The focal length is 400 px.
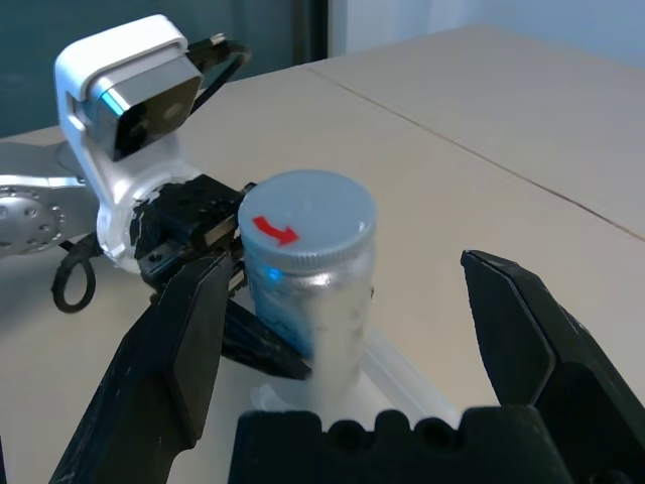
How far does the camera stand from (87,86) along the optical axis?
0.382ft

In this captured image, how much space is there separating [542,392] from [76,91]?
0.475 ft

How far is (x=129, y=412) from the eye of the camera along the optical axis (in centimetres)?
6.5

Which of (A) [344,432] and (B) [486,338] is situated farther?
(B) [486,338]

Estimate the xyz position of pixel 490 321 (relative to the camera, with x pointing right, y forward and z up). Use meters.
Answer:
(0.046, 0.103, -0.021)

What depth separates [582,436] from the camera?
73 millimetres

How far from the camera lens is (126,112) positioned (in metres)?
0.12

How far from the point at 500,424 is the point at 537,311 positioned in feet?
0.12

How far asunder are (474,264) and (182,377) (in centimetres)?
8.4

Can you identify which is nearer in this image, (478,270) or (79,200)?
(478,270)

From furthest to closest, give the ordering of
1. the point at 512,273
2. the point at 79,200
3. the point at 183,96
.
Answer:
the point at 79,200 → the point at 183,96 → the point at 512,273

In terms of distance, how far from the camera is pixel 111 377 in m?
0.07

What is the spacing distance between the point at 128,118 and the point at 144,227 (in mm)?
56

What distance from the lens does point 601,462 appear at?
0.226ft

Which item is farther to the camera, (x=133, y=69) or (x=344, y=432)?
(x=133, y=69)

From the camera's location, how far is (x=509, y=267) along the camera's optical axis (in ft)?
0.34

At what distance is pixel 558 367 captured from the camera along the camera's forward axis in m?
0.07

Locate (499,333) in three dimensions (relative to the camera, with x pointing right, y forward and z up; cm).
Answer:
(4.6, 9.8, -2.3)

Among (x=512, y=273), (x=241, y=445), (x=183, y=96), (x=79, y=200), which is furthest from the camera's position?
(x=79, y=200)

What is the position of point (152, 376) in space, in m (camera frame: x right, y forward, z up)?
(-0.029, 0.070, -0.024)

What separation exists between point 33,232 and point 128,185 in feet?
0.25

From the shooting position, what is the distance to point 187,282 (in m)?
0.09
